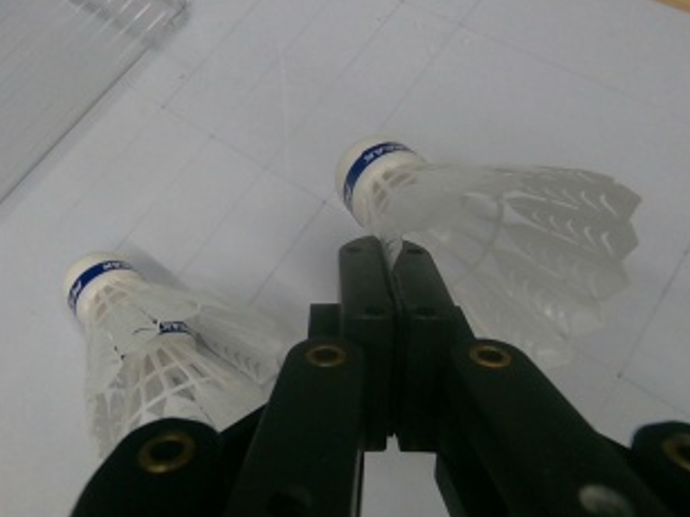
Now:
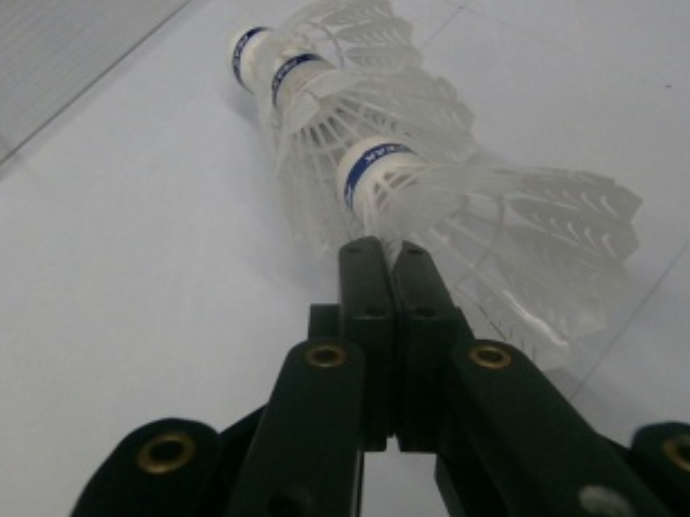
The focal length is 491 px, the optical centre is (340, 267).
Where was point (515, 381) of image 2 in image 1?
on the gripper
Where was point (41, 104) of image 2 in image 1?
out of view
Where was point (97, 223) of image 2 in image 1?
out of view
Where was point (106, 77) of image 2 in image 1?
out of view
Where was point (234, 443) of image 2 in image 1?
on the gripper
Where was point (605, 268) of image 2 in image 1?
moved
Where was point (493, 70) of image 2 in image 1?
hidden
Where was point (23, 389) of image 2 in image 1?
out of view
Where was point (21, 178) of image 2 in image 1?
out of view
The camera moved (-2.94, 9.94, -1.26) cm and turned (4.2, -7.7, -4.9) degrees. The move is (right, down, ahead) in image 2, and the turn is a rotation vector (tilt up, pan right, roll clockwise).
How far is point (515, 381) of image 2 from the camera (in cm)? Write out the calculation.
Same point in image 1: it moves with the camera, so can't triangulate
Depth ≈ 6.8 cm
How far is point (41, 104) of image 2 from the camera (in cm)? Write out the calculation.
Same point in image 1: out of view, so can't triangulate
Depth ≈ 23.7 cm
